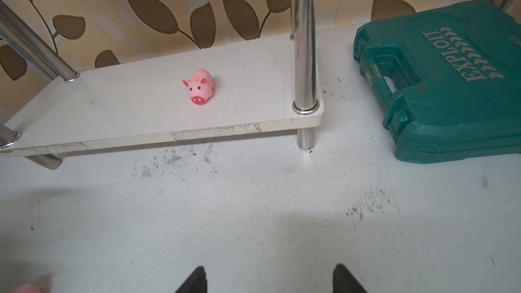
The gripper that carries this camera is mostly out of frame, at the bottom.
Input: Tell me the sideways distance I'd have to cover to line up with the rounded pink toy located at (201, 83). Reply in plain English.
Output: Maybe 9.1 cm to the left.
Input: Would lining up on the green tool case located at (456, 54) mean heading right? Reply YES or NO.
Output: YES.
Input: wrist camera: gripper needs up or down to point at the green tool case located at (456, 54)? Reply in plain English.
Output: It's up.
Input: How far must the end effector move forward until its tips are level with the rounded pink toy located at (201, 83)? Reply in plain English.
Output: About 22.2 cm along the axis.
Input: Where is the rounded pink toy located at (201, 83) vertically relative to where my hand is pointing, in the wrist camera image? Reply in plain English.
Output: About 6.7 cm up.
Input: Report the depth value at the green tool case located at (456, 54). Reply in plain English.
Output: I'd say 23.6 cm.
